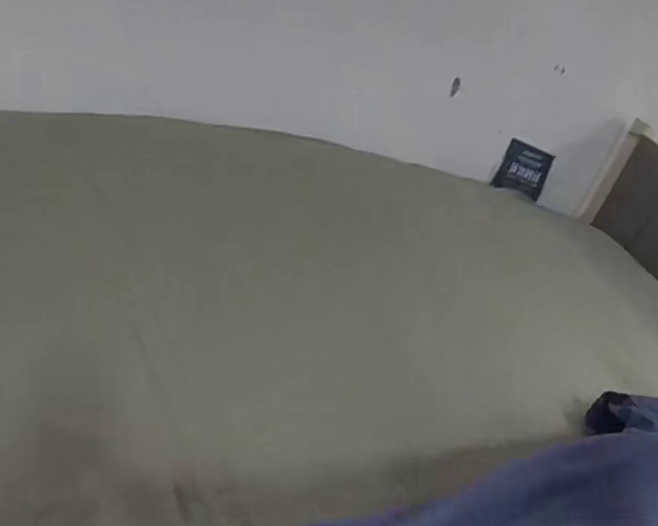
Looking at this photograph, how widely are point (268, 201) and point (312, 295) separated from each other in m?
0.189

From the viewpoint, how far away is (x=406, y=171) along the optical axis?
908 mm

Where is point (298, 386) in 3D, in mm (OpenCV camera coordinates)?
(-21, 91, 333)

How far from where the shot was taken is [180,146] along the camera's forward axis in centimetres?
65.8

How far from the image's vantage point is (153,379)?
290 millimetres

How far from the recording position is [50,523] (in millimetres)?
183

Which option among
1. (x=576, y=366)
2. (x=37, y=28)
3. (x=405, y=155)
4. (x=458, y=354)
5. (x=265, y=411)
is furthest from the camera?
(x=405, y=155)

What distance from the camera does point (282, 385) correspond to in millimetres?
329

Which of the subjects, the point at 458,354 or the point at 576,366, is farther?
the point at 576,366

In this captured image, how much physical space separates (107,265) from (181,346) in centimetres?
11.5

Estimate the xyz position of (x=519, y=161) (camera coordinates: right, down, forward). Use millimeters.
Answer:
(499, -276, 1154)

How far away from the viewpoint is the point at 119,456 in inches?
9.17

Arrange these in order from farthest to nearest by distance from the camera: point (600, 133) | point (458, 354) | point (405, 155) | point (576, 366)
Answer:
point (600, 133)
point (405, 155)
point (576, 366)
point (458, 354)

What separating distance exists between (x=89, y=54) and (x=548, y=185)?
1151mm

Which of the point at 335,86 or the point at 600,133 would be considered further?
the point at 600,133

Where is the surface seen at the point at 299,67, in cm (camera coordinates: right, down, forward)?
(-4.2, -37.5, 84.7)

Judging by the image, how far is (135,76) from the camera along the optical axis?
29.36 inches

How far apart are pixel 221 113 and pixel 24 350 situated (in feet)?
2.198

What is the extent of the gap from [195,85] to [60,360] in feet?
2.162

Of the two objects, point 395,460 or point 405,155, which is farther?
point 405,155

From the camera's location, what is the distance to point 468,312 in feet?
1.721

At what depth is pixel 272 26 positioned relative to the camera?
2.570 ft

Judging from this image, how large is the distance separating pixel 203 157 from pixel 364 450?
48.7 centimetres
